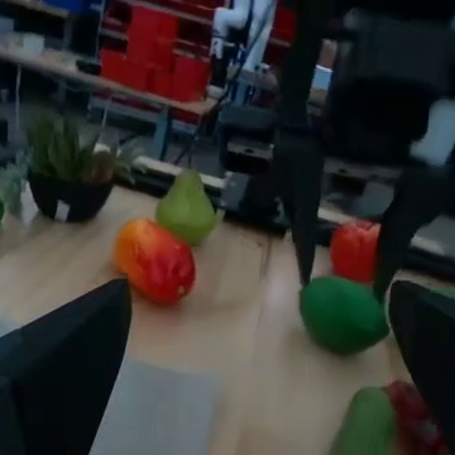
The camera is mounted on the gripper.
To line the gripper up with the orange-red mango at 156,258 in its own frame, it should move 8.0 centimetres left and 9.7 centimetres down.
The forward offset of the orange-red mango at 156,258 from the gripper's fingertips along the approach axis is 24.9 centimetres.
